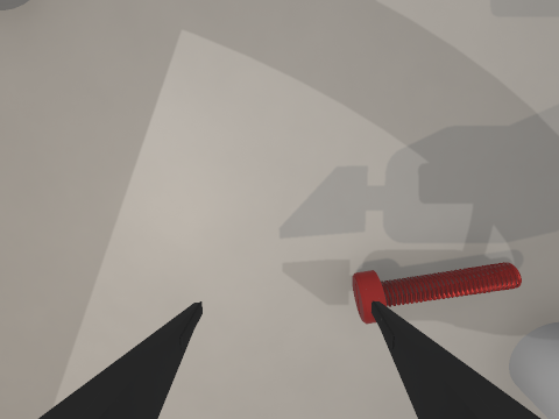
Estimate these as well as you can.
If I'm looking through this camera, how far away is the bolt at (431, 286) in cm?
19.6
how far point (476, 296) from the bolt at (431, 286)
Report lengths in cm.
6.3
Estimate the camera's range to point (476, 296). Report lengths in cm.
22.3
What's the camera's distance to point (303, 251) in cm?
22.0
